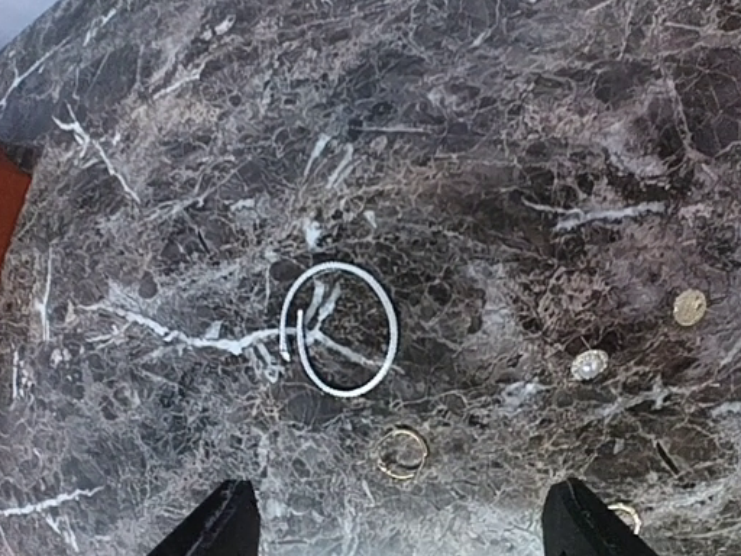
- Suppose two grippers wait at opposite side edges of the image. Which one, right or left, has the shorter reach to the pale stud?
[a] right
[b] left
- [a] right
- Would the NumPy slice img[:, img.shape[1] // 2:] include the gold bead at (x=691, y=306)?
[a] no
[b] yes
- [b] yes
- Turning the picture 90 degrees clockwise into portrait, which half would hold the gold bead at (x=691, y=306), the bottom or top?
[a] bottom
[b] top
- [a] bottom
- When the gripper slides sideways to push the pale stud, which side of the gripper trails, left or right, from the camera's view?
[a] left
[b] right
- [a] left
